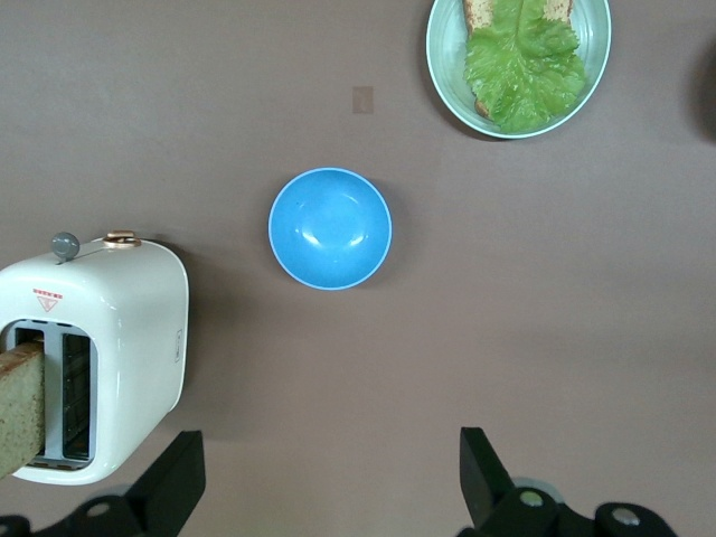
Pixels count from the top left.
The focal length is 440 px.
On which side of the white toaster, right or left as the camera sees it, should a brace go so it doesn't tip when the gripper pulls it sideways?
right
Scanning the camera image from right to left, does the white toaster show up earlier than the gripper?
no
